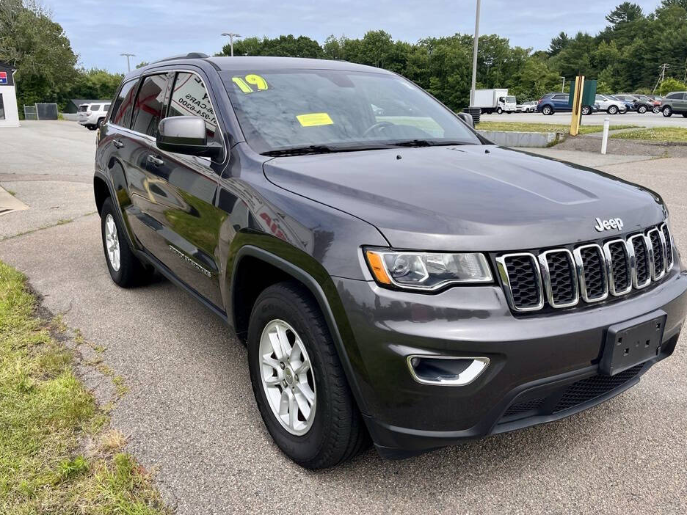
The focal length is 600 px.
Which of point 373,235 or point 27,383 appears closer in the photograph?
point 373,235

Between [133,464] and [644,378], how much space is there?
9.04 ft

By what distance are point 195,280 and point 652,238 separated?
2382mm

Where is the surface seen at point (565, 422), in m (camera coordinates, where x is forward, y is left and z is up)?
(2.94, -1.09, -0.81)

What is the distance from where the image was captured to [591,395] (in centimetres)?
240

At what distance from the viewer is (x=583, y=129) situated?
832 inches

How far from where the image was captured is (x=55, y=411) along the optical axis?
9.82ft

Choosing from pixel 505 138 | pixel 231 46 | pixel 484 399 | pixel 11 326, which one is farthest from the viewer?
pixel 231 46

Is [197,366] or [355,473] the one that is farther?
[197,366]

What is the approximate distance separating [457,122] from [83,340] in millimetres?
2888

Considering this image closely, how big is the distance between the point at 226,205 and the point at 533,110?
5596 centimetres

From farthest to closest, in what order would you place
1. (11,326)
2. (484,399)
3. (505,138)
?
(505,138)
(11,326)
(484,399)

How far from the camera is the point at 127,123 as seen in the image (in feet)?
15.3

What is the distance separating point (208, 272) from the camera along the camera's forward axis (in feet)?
10.6

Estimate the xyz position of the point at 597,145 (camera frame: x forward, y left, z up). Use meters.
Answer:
(16.66, -7.02, 3.10)

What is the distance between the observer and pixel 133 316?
4454 millimetres

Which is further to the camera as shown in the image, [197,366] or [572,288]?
[197,366]

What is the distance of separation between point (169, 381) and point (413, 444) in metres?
1.80

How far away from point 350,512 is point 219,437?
32.4 inches

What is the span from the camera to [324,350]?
2.26 m

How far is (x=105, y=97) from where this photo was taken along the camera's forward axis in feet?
243

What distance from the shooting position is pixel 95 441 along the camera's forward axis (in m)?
2.79

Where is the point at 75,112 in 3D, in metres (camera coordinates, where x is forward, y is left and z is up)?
(63.55, 28.47, 15.42)
